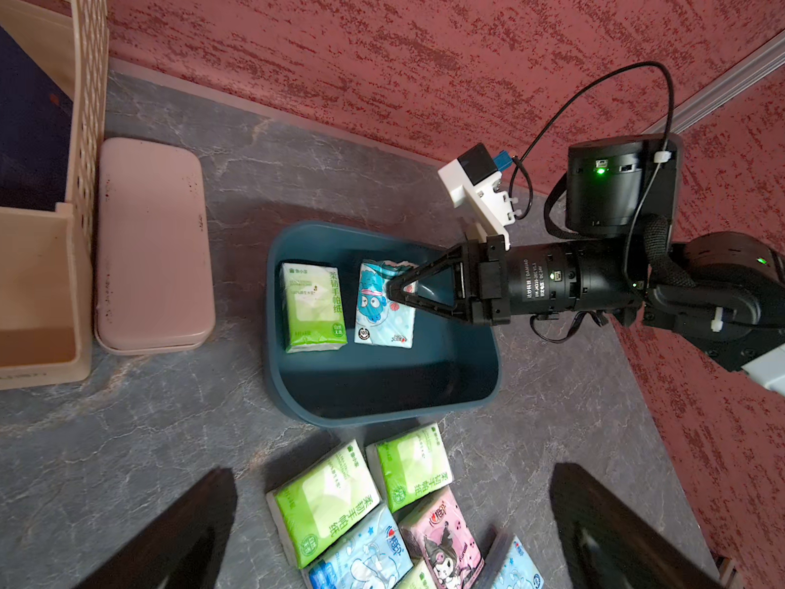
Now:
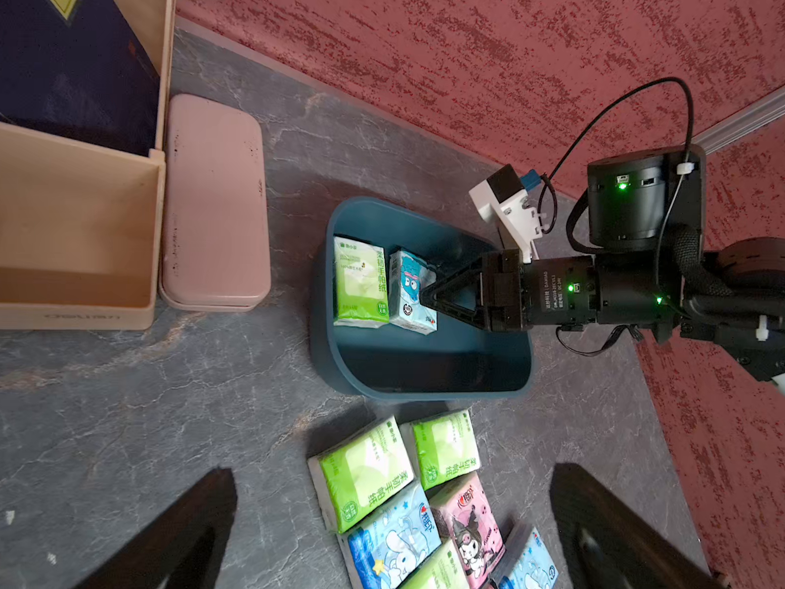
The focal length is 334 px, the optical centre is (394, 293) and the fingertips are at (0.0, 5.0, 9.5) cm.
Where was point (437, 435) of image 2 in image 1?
[403, 453]
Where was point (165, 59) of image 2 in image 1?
[77, 107]
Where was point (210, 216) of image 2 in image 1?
[145, 257]
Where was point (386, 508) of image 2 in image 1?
[350, 536]
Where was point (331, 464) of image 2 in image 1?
[287, 497]
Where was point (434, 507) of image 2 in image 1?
[405, 528]
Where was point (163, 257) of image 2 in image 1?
[95, 305]
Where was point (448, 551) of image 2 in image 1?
[421, 573]
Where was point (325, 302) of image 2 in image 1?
[268, 334]
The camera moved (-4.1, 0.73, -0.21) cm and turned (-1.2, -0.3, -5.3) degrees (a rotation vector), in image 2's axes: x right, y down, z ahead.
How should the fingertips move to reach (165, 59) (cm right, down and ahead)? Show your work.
Same point in image 1: (77, 107)
Lens distortion: small
With the camera's turn undone = (77, 107) rotated by (1.2, 0.3, 5.3) degrees = (95, 70)
Parallax in x = 95 − 165 = -70 px
Pixels from centre = 95 − 394 = -299 px
Depth = (focal length × move right − pixels from centre × move ahead) ÷ parallax = (334 × (-4.1) − (-299) × (-0.21)) ÷ (-70) = (-1369.4 − 62.79) ÷ (-70) = -1432.19 ÷ (-70) = 20.5 cm
Right of the camera ≈ -14.1 cm
Down from the camera ≈ -13.5 cm
From the fingertips = (right, down, depth) − fingertips = (-14.1, -13.5, 20.5) − (0.0, 5.0, 9.5) = (-14.1, -18.5, 11.0) cm
Would the fingertips close on that exact spot? no
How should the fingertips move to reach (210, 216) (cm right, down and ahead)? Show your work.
Same point in image 1: (145, 257)
Lens distortion: small
With the camera's turn undone = (145, 257) rotated by (1.2, 0.3, 5.3) degrees = (152, 227)
Parallax in x = 152 − 210 = -58 px
Pixels from centre = 152 − 394 = -242 px
Depth = (focal length × move right − pixels from centre × move ahead) ÷ parallax = (334 × (-4.1) − (-242) × (-0.21)) ÷ (-58) = (-1369.4 − 50.82) ÷ (-58) = -1420.22 ÷ (-58) = 24.5 cm
Right of the camera ≈ -13.5 cm
Down from the camera ≈ -5.3 cm
From the fingertips = (right, down, depth) − fingertips = (-13.5, -5.3, 24.5) − (0.0, 5.0, 9.5) = (-13.5, -10.3, 15.0) cm
Would the fingertips close on that exact spot? no
